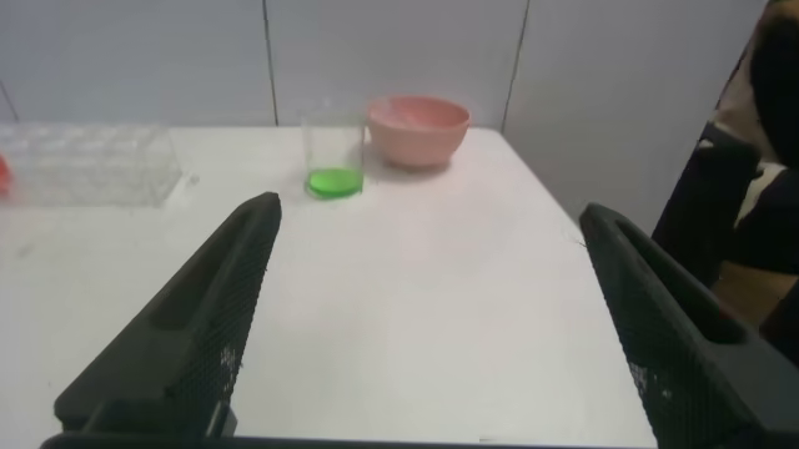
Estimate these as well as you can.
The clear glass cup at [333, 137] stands 3.9 inches high.
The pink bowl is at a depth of 19.9 inches.
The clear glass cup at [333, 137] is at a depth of 18.1 inches.
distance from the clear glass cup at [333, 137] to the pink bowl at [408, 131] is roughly 3.9 inches
